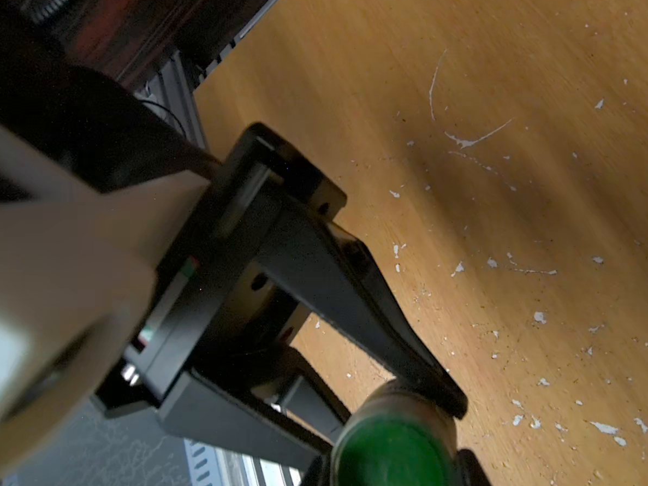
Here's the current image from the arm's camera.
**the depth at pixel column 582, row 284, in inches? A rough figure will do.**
9in

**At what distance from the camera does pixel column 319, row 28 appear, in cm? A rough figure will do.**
43cm

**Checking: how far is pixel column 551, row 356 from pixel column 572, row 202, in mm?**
102mm

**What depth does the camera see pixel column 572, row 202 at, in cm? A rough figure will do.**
24cm

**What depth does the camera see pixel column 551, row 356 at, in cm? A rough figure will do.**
22cm

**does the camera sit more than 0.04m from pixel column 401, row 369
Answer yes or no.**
yes

